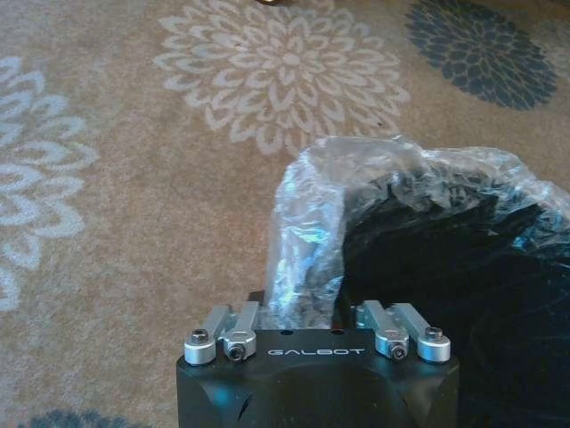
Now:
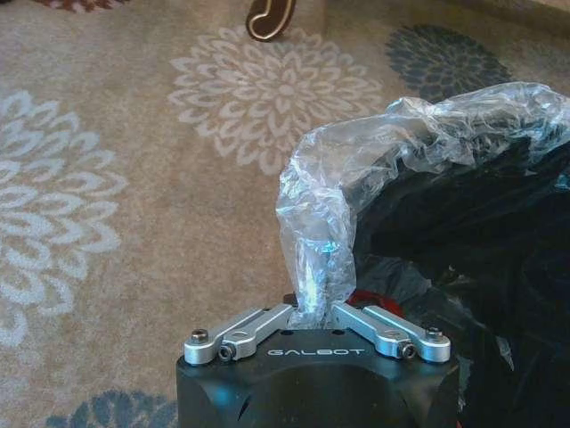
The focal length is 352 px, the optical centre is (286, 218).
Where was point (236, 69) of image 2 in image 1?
[235, 33]
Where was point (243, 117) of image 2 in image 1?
[240, 87]
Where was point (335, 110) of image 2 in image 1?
[346, 84]
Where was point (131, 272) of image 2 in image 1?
[94, 263]
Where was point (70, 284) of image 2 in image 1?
[17, 276]
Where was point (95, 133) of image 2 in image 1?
[63, 96]
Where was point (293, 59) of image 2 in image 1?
[300, 25]
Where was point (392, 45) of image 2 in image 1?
[412, 16]
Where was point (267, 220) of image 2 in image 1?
[261, 207]
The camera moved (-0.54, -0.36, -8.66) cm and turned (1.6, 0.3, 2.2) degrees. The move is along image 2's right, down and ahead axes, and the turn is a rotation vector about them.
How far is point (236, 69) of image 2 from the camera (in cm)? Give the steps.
In image 1: (235, 33)
Lens distortion: small
Without the rotation = (235, 33) rotated by (-1.6, -0.3, -2.2) degrees = (227, 47)
Parallax in y = 47 - 69 = -22 px
Pixels from centre = 47 - 218 = -171 px
Depth = (focal length × move down - pixels from centre × move ahead) / parallax = (352 × (-0.36) - (-171) × (-8.66)) / (-22) = (-126.72 - 1480.86) / (-22) = -1607.58 / (-22) = 73.1 cm
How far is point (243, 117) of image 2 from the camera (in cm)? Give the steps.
In image 1: (240, 87)
Lens distortion: small
Without the rotation = (240, 87) rotated by (-1.6, -0.3, -2.2) degrees = (234, 100)
Parallax in y = 100 - 117 = -17 px
Pixels from centre = 100 - 218 = -118 px
Depth = (focal length × move down - pixels from centre × move ahead) / parallax = (352 × (-0.36) - (-118) × (-8.66)) / (-17) = (-126.72 - 1021.88) / (-17) = -1148.6 / (-17) = 67.6 cm
